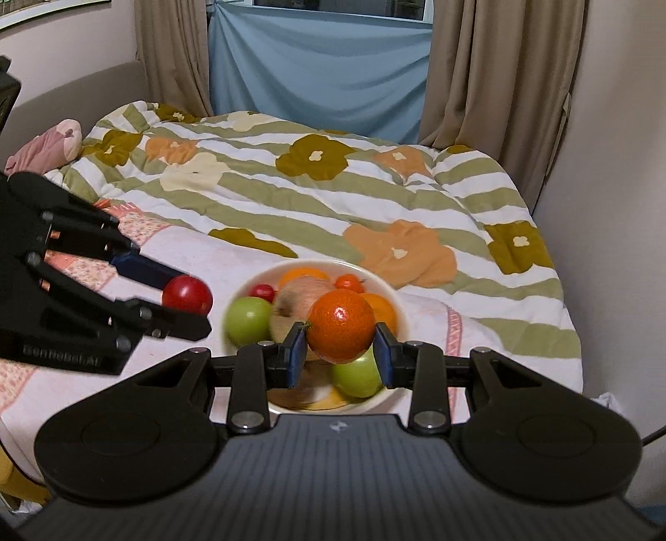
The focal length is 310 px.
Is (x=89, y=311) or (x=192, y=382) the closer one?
(x=192, y=382)

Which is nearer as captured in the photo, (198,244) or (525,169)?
(198,244)

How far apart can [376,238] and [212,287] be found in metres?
0.472

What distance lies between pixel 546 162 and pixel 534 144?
0.318ft

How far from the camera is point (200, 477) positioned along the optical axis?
0.117ft

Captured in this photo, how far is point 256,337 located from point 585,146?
1230 mm

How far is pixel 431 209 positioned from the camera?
818mm

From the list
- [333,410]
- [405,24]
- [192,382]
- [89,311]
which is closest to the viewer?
[192,382]

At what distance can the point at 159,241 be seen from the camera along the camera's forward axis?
16.61 inches

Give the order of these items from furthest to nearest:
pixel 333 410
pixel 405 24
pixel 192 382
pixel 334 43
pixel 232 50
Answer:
pixel 232 50 > pixel 334 43 > pixel 405 24 > pixel 333 410 > pixel 192 382

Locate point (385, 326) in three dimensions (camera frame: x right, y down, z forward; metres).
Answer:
(0.022, 0.032, 0.137)

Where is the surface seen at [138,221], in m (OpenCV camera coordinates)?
(-0.343, -0.059, 0.456)

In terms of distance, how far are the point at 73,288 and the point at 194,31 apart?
5.414 ft

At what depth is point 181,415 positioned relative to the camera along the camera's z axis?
52 millimetres

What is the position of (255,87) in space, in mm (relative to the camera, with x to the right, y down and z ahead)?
(-430, -889, 1426)

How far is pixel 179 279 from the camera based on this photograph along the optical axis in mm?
170

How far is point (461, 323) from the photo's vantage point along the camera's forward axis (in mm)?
355

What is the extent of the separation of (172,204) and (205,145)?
0.347 metres

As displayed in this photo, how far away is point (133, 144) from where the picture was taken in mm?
958

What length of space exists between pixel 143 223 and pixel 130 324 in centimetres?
42.3

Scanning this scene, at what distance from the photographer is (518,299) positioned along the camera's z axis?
0.599m

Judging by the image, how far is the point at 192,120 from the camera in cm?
138.3

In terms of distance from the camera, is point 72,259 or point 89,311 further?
point 72,259
